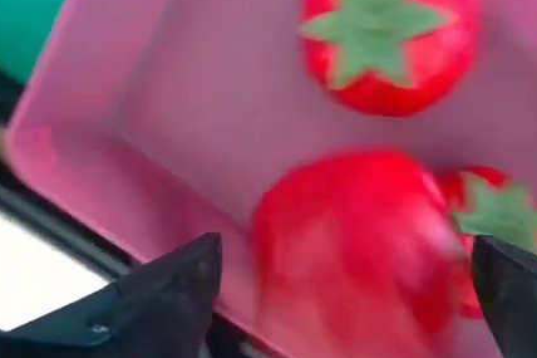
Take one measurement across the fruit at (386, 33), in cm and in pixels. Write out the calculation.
True size ≈ 6.7 cm
Edges: (303, 33), (478, 33)
Size in pixels = 478 − 303 = 175 px
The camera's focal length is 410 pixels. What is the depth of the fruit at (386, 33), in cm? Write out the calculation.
Distance from the camera = focal length × true size ÷ size in pixels = 410 × 6.7 ÷ 175 = 15.7 cm
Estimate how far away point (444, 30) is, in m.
0.147
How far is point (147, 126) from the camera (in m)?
0.231
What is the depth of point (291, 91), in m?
0.219
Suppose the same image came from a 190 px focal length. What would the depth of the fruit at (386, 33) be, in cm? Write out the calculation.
Distance from the camera = focal length × true size ÷ size in pixels = 190 × 6.7 ÷ 175 = 7.3 cm
